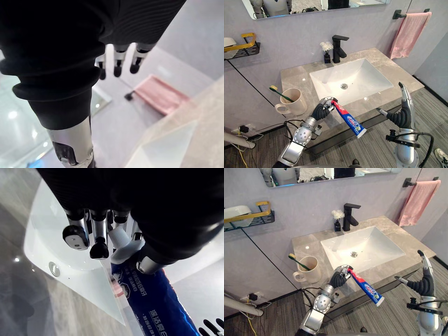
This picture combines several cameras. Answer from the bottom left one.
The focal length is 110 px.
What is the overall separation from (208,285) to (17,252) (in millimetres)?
1691

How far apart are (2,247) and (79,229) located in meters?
0.088

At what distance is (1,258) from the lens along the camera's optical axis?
102mm

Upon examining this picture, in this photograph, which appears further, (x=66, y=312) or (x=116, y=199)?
(x=66, y=312)

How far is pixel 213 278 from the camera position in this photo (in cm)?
123.8

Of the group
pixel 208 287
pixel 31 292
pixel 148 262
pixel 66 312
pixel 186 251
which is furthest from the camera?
pixel 208 287

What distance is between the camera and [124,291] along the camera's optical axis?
0.331ft

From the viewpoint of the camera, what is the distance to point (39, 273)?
134 mm

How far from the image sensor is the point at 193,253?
0.208 ft

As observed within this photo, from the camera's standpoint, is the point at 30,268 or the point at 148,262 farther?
the point at 30,268

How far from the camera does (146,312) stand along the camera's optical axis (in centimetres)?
8.5

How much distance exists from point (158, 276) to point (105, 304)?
0.140 metres

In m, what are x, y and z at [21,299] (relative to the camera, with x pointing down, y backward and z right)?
(0.040, -0.097, -0.086)

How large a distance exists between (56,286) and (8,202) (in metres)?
0.135

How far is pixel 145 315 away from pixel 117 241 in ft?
0.244

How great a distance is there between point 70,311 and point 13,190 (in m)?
0.207

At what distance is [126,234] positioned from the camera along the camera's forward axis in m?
0.117

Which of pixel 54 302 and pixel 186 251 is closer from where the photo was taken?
pixel 186 251

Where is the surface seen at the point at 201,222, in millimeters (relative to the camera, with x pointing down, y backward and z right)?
(-15, -47, 39)

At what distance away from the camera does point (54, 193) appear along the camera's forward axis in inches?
2.49

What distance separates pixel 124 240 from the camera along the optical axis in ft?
0.374

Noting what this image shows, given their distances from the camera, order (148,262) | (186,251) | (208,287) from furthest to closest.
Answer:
(208,287) > (148,262) > (186,251)

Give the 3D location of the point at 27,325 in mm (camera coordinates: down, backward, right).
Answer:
(59, -89, -75)
